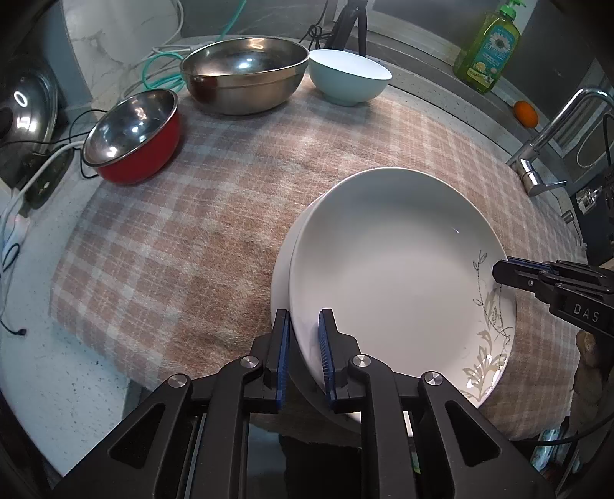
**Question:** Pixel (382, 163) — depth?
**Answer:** Relative to the camera, pixel (382, 163) sits at a depth of 0.227 m.

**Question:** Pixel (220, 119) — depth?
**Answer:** Relative to the camera, pixel (220, 119) sits at a depth of 0.228 m.

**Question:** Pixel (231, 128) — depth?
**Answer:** Relative to the camera, pixel (231, 128) sits at a depth of 0.224 m.

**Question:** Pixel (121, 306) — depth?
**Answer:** Relative to the camera, pixel (121, 306) sits at a depth of 0.151 m.

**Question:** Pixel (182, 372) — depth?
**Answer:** Relative to the camera, pixel (182, 372) sits at a depth of 0.141 m.

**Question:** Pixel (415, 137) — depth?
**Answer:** Relative to the camera, pixel (415, 137) sits at a depth of 0.258 m.

